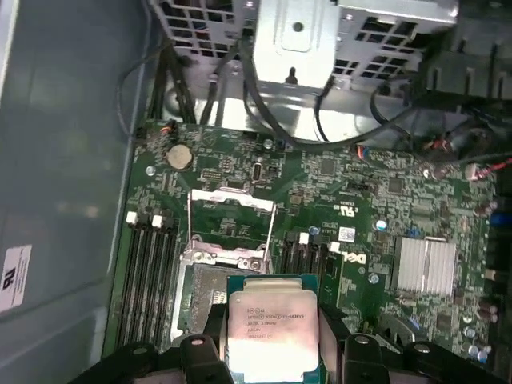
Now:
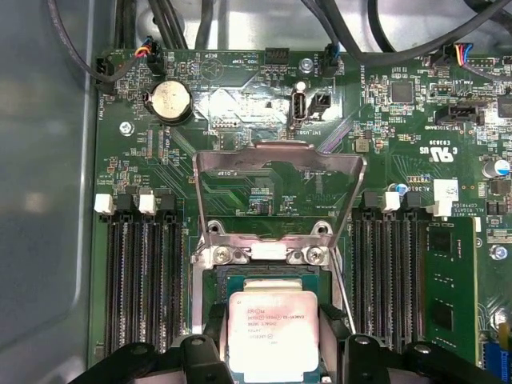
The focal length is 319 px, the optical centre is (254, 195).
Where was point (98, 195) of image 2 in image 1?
[129, 212]
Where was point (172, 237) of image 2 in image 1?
[169, 242]
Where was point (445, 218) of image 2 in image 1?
[333, 253]
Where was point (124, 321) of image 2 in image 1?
[134, 289]
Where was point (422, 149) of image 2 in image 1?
[335, 206]
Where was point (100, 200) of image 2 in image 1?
[130, 215]
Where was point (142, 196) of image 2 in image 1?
[154, 216]
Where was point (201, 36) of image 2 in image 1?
[205, 114]
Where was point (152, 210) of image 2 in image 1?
[159, 225]
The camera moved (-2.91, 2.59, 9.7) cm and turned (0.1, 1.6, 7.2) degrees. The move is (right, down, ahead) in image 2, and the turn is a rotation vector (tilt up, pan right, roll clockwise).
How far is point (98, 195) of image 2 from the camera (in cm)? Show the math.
Match in image 1: (129, 212)
Lens distortion: small
Without the rotation = (129, 212) rotated by (-0.1, -1.6, -7.2) degrees = (122, 229)
Parallax in y = 229 - 195 = 34 px
Pixels from centre = 229 - 195 = 34 px
Depth = (focal length · move down - pixels from centre · move ahead) / parallax = (319 · 2.59 - 34 · 9.7) / 34 = (826.21 - 329.8) / 34 = 496.41 / 34 = 14.6 cm
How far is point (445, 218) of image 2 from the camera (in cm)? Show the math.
Match in image 1: (333, 253)
Lens distortion: small
Without the rotation = (333, 253) rotated by (-0.1, -1.6, -7.2) degrees = (330, 243)
Parallax in x = 330 - 445 = -115 px
Pixels from centre = 330 - 254 = 76 px
Depth = (focal length · move right - pixels from centre · move ahead) / parallax = (319 · (-2.91) - 76 · 9.7) / (-115) = (-928.29 - 737.2) / (-115) = -1665.49 / (-115) = 14.5 cm
